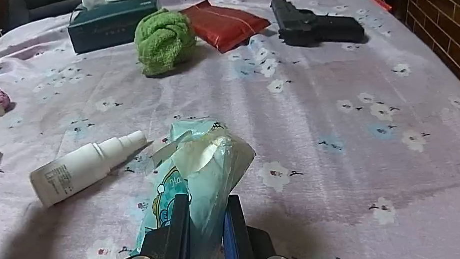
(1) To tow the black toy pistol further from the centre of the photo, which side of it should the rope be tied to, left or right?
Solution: Right.
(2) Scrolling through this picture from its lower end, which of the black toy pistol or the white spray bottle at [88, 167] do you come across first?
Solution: The white spray bottle.
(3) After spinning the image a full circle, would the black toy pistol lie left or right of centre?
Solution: Right.
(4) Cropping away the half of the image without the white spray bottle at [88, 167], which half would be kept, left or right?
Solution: Left.
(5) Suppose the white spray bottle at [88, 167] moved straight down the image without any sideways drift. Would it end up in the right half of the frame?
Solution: No.
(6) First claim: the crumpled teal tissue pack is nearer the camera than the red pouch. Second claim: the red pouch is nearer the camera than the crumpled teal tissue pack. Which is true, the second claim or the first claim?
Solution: The first claim.
